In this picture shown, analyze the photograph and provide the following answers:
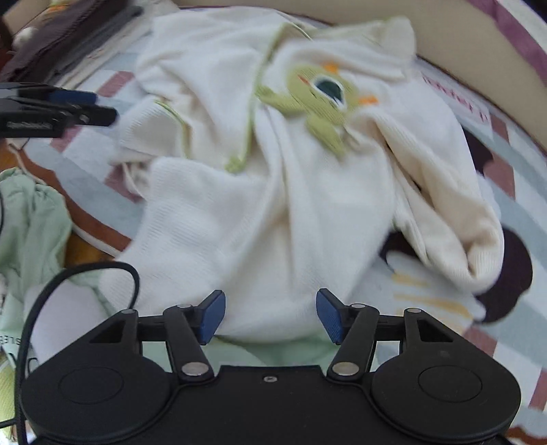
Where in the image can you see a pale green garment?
(30,219)

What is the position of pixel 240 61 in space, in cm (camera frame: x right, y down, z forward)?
(-3.4, -20.6, 25.3)

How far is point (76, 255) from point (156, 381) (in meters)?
0.253

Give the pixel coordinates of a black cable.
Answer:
(102, 265)

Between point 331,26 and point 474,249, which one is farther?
point 331,26

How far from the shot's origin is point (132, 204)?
23.7 cm

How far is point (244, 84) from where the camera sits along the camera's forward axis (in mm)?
243

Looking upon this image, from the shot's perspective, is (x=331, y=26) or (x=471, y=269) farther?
(x=331, y=26)

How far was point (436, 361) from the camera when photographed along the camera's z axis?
51 millimetres

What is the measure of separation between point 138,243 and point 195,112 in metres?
0.149

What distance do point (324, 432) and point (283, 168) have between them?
18.2 centimetres

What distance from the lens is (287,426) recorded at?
0.039 m

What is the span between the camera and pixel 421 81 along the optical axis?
0.291 meters

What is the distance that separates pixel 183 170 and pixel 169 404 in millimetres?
177

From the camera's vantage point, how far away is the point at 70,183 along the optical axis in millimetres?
253

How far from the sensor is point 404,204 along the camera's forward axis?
0.205m

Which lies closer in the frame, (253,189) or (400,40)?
(253,189)

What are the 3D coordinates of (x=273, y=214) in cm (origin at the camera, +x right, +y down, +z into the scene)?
(0.3, -1.5, 18.5)

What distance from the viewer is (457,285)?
0.577ft
